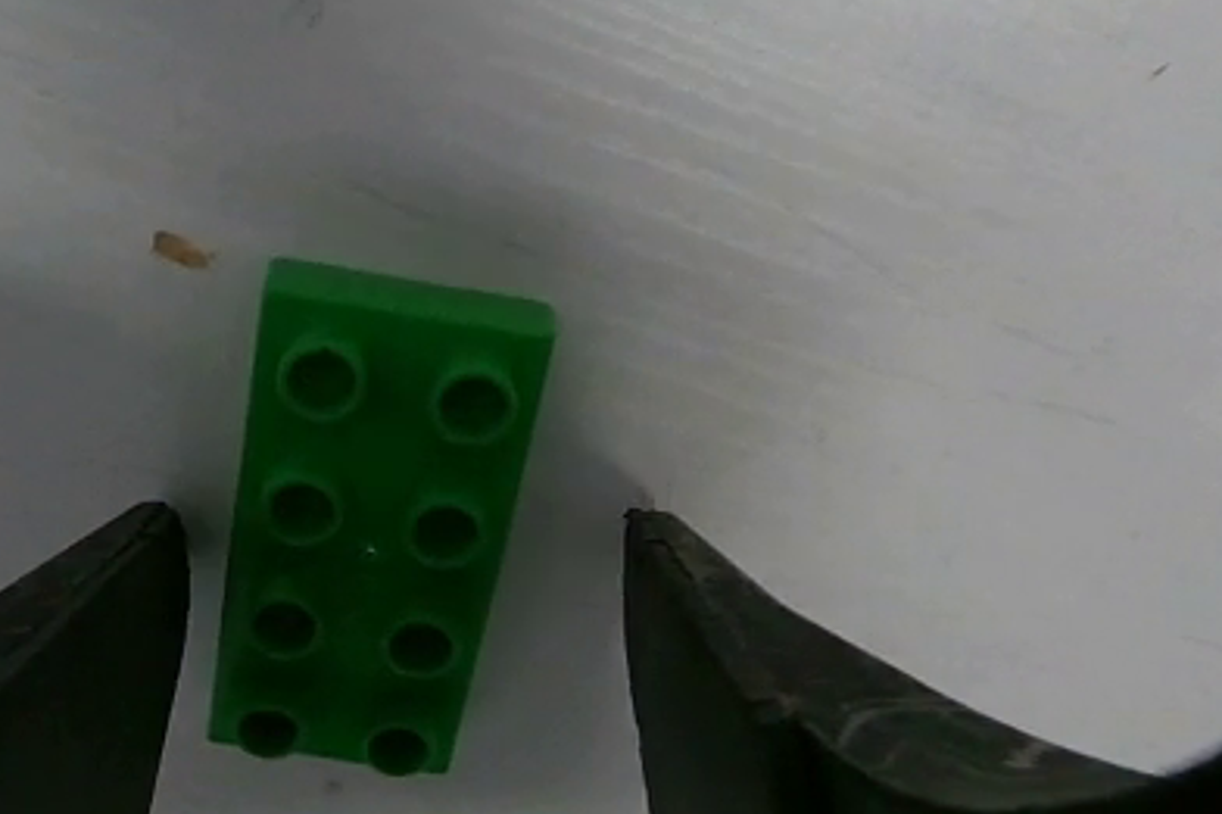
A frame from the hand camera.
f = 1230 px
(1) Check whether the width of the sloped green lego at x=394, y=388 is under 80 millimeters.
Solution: yes
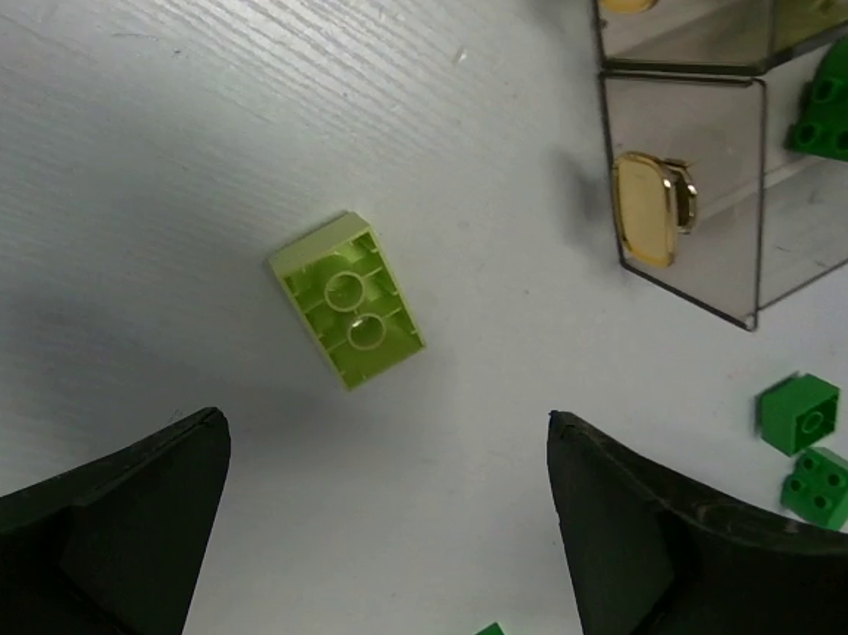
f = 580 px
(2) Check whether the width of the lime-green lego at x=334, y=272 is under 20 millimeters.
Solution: no
